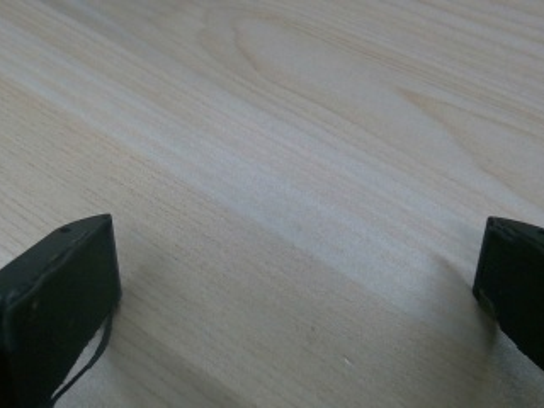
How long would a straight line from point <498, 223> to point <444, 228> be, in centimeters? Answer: 2.9 centimeters
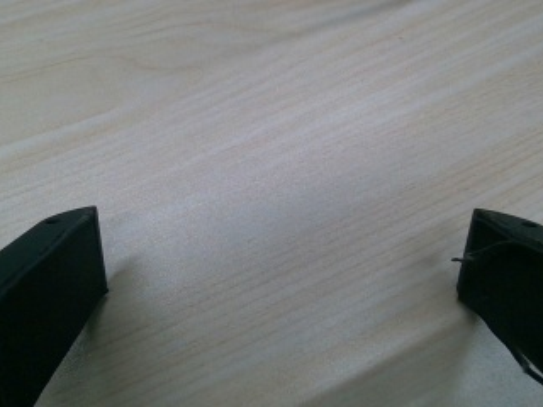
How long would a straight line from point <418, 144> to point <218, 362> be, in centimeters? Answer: 9.0 centimeters
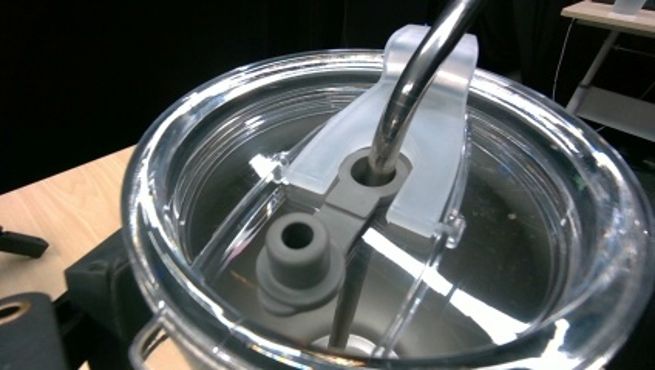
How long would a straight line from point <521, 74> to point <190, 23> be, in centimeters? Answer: 169.2 centimeters
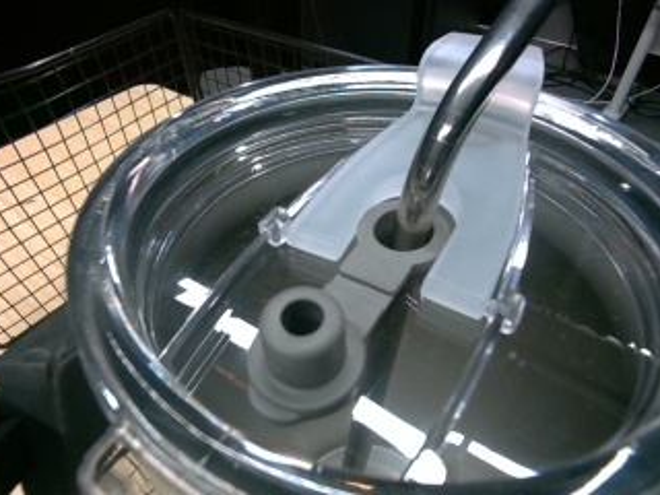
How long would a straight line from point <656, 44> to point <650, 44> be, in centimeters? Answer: 5.3 centimeters
